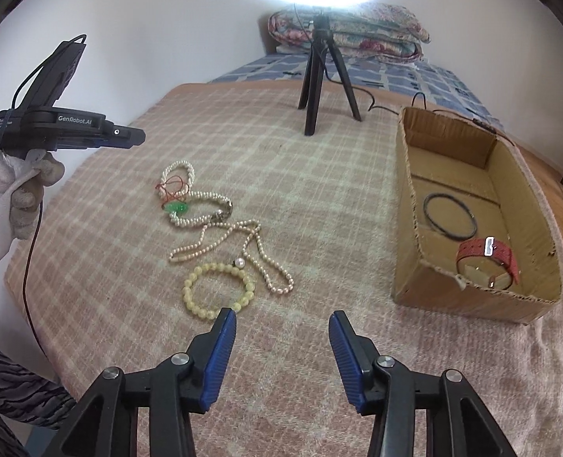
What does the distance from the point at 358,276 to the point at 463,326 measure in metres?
0.108

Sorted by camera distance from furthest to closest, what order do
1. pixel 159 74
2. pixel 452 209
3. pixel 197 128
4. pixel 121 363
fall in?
1. pixel 159 74
2. pixel 197 128
3. pixel 452 209
4. pixel 121 363

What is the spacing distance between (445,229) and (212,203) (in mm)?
252

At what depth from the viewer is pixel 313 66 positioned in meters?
0.306

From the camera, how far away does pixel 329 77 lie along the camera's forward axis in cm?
62.2

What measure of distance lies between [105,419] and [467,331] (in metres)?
0.236

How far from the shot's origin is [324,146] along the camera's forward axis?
0.325 metres

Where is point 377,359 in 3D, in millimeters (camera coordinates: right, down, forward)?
(32, 42, 66)

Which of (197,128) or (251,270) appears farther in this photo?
(197,128)

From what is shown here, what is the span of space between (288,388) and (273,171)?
0.776ft

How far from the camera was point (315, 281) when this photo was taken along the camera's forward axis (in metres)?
0.195

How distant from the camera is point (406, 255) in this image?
0.509 ft

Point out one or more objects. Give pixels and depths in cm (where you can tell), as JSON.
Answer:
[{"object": "black ring-shaped band", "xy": [451, 215]}, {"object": "cardboard box", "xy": [406, 212]}, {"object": "long pearl necklace", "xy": [254, 252]}, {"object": "plaid blanket", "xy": [316, 196], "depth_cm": 25.7}, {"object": "red-strapped watch", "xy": [487, 258]}, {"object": "green pendant", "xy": [178, 207], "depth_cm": 26.5}]

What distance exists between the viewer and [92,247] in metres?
0.250

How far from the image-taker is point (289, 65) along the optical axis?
30.22 inches

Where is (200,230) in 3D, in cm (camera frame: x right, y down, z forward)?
(-8.5, 0.2, 24.3)

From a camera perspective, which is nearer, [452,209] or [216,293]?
[216,293]

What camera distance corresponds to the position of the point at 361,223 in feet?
0.749
